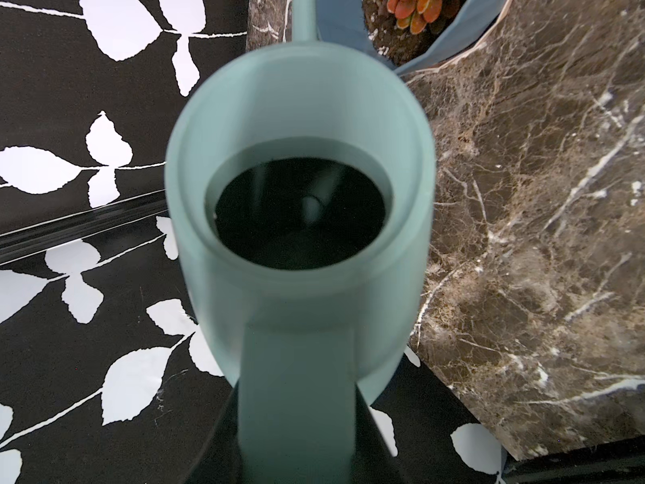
[INFO] lens-to-surface at (172, 203) distance: 6.6 cm.
[INFO] closest to lens, the surface at (120, 385) or the surface at (59, 189): The surface at (120, 385).
[INFO] distance camera to the surface at (509, 49): 25.3 cm.
[INFO] lens-to-surface at (502, 284) distance: 33.3 cm.
[INFO] range the surface at (172, 203) to the surface at (120, 385): 42.4 cm.
[INFO] range to the surface at (537, 24): 23.7 cm.
[INFO] the surface at (3, 451) camera depth: 28.4 cm.
